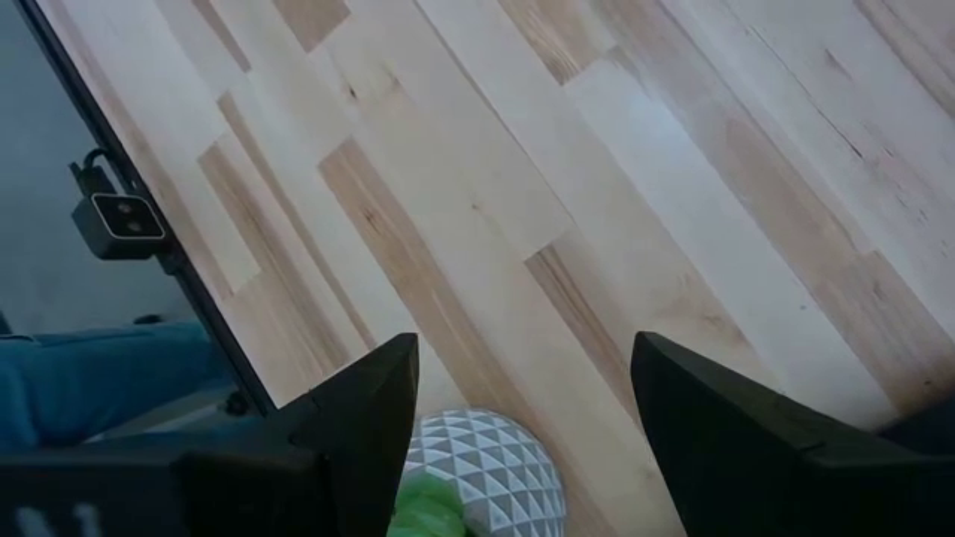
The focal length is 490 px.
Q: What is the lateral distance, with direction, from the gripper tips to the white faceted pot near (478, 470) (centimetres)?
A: Something like 1.4 cm to the left.
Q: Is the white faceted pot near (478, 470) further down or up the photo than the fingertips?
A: In the photo, the white faceted pot near (478, 470) appears further down.
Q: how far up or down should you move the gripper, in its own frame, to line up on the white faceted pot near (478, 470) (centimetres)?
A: You'd move 12.6 cm down.
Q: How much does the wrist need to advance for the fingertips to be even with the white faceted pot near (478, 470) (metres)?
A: Still 0.100 m.
